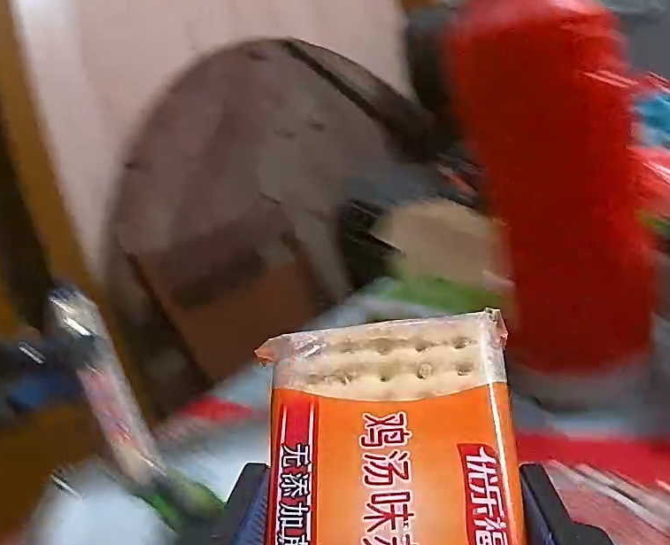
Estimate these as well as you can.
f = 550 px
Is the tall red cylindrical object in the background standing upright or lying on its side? It is standing upright.
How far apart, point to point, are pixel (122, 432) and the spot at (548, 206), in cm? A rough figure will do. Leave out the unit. 30
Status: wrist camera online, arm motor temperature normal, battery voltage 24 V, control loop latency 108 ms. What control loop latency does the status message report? 108 ms
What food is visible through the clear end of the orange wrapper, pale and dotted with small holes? Crackers
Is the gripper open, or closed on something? The gripper is closed around a packet.
